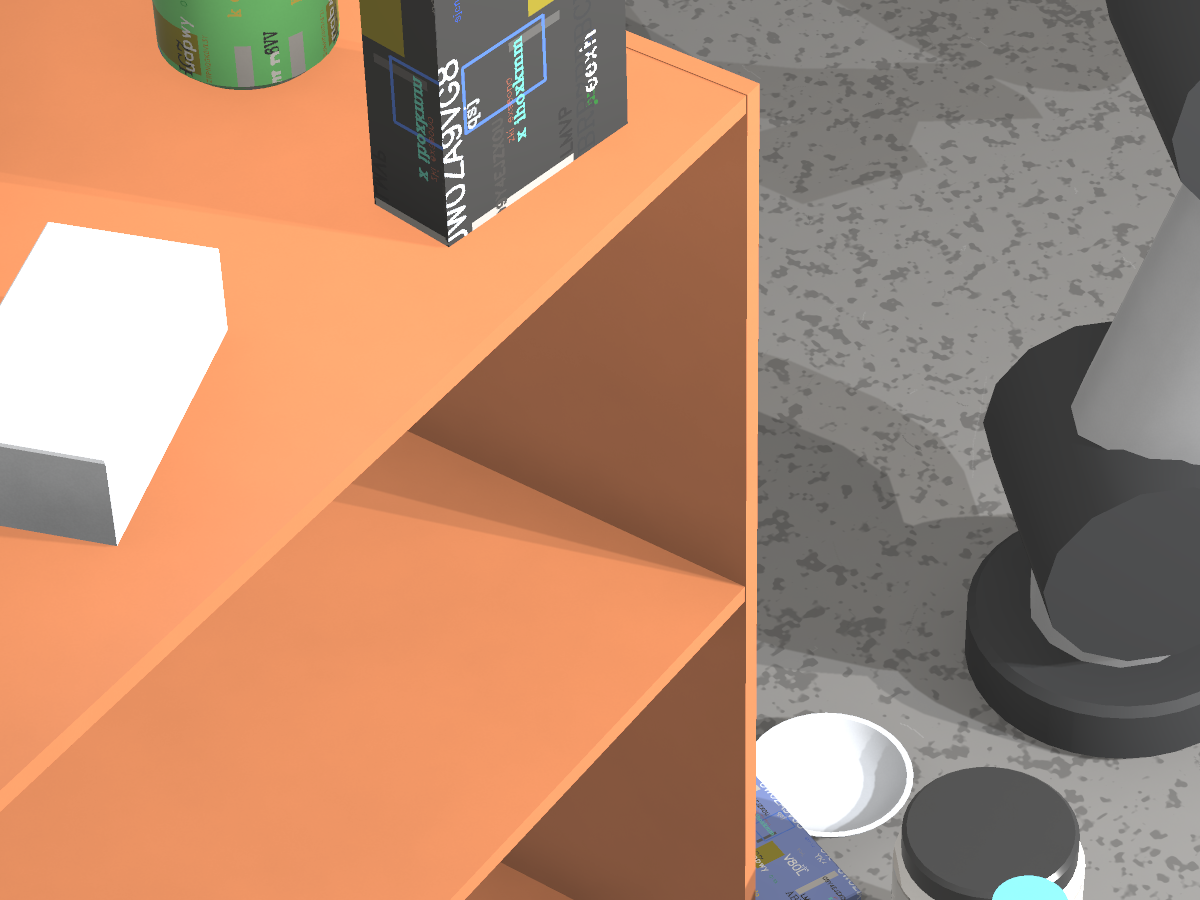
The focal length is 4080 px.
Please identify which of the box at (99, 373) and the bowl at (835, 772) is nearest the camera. box
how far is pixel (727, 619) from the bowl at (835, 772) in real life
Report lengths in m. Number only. 0.29
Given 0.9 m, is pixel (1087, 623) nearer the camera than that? Nope
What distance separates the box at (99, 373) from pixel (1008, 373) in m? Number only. 0.69
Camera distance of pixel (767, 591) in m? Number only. 2.00
